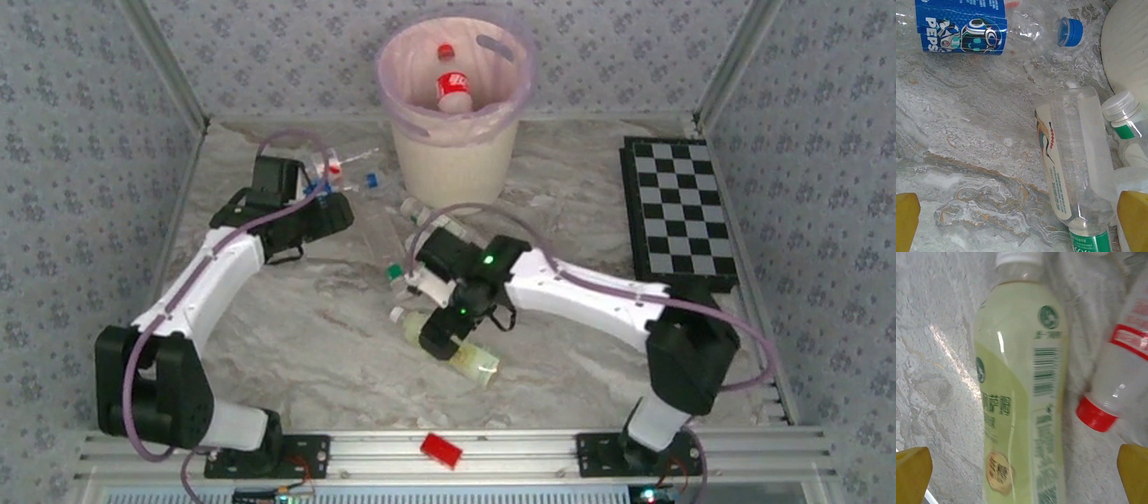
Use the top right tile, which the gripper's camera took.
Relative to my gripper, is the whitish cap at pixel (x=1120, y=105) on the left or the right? right
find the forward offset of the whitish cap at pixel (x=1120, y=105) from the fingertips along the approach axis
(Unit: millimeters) 161
